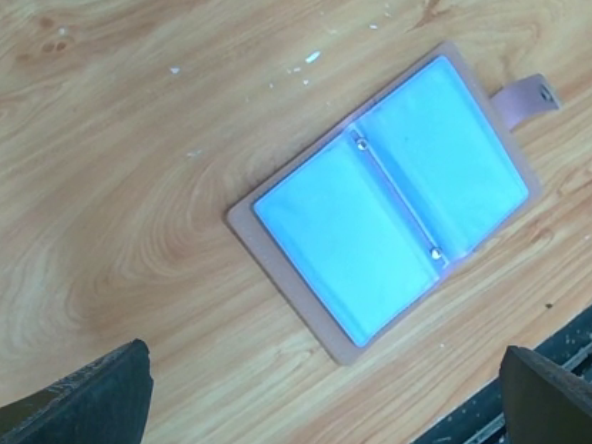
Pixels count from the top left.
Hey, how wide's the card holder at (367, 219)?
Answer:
about 4.0 inches
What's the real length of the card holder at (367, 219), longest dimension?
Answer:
about 6.9 inches
